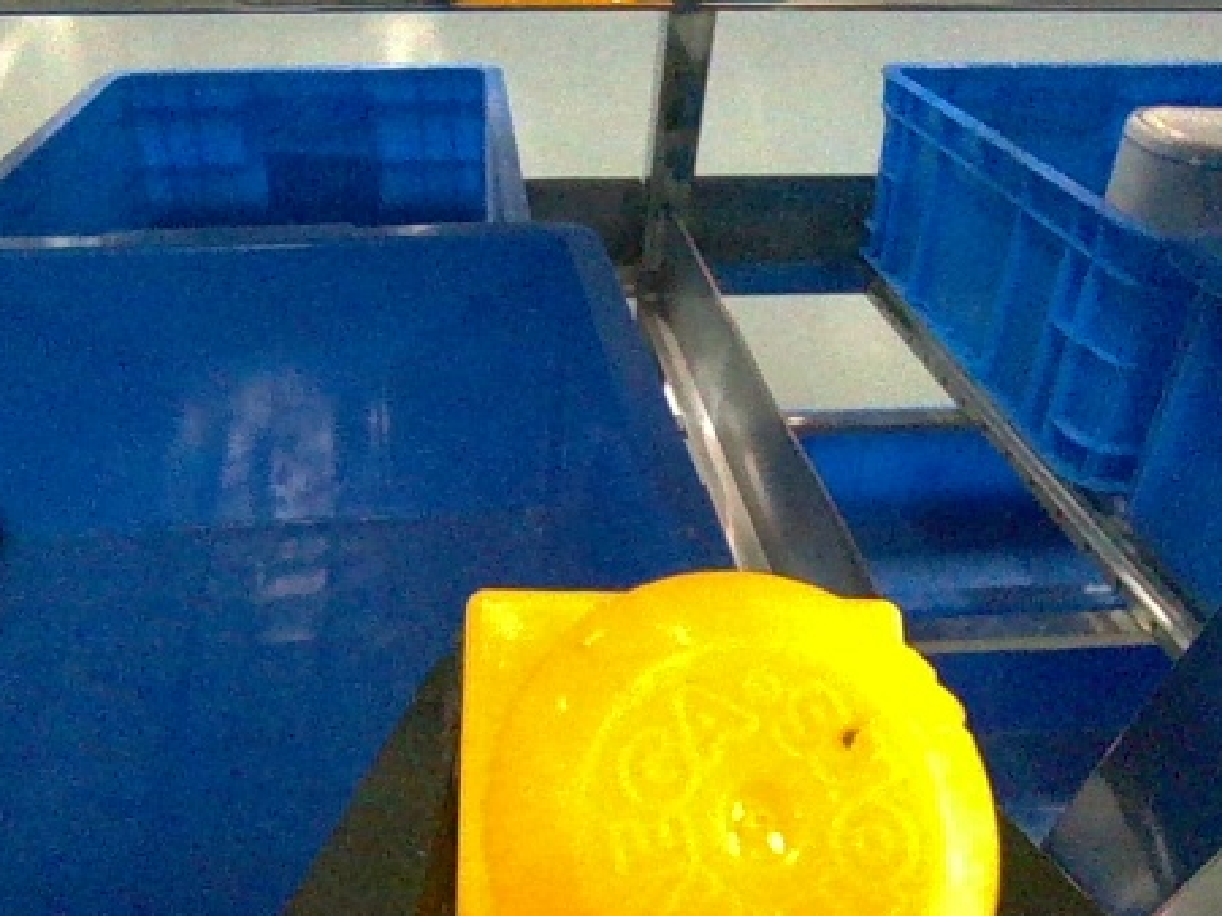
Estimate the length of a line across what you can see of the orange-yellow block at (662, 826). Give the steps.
Real span ≈ 3.3 cm
Opposite edges: (461, 826), (998, 826)
Apparent span = 998 - 461 = 537 px
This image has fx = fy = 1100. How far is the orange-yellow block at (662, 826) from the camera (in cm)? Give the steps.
Distance = focal length * real span / apparent span = 1100 * 3.3 / 537 = 6.8 cm
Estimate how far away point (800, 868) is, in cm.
6.2
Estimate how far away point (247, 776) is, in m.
0.469
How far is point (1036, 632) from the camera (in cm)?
62.5
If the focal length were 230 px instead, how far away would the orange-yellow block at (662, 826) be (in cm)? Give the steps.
Distance = focal length * real span / apparent span = 230 * 3.3 / 537 = 1.4 cm
